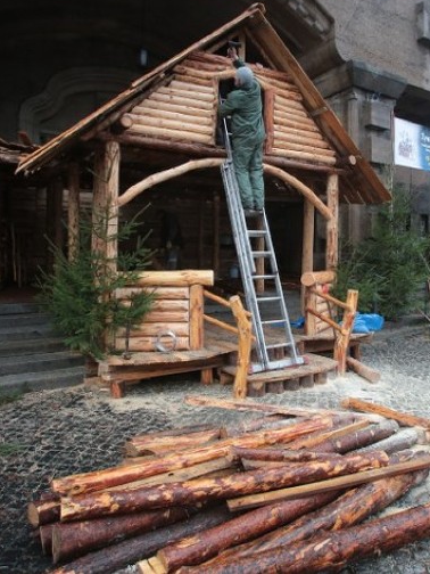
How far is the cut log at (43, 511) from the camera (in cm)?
303.3
